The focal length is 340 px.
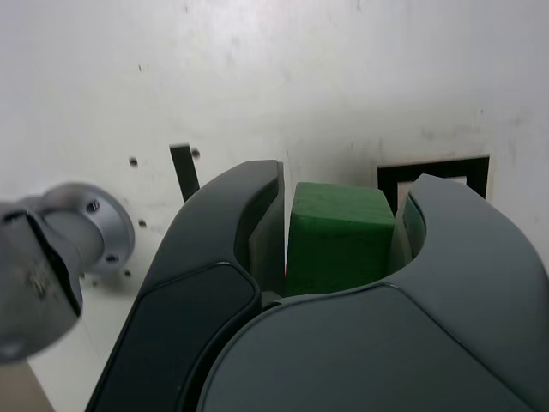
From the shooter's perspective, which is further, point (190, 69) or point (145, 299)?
point (190, 69)

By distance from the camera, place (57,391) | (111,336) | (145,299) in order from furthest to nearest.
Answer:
1. (57,391)
2. (111,336)
3. (145,299)

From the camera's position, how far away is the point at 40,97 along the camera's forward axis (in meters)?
0.307

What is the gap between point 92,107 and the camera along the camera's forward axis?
12.03 inches

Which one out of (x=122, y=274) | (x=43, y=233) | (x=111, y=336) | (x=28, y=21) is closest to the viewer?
(x=43, y=233)

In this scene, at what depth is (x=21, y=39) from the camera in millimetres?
289

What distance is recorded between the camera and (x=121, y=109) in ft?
0.997

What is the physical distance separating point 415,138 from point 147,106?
24.0cm

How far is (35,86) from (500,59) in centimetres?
40.0

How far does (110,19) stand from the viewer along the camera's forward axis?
10.88 inches

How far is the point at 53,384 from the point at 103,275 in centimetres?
20.8

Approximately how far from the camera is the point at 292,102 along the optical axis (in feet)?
0.948

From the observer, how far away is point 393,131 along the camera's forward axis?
291 mm

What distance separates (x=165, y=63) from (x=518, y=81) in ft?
0.955

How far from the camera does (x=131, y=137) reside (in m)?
0.313

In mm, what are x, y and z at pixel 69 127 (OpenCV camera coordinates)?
(-192, -75, 315)

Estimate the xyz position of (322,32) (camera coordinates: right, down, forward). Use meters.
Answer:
(0.041, -0.139, 0.266)

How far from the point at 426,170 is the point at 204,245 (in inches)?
10.74

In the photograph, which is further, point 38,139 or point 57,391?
point 57,391

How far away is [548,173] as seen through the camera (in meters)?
0.294

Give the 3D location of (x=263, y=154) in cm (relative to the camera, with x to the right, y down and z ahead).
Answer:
(-0.7, -4.7, 30.9)

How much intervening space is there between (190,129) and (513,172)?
293mm

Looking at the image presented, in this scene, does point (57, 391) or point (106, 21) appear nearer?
point (106, 21)
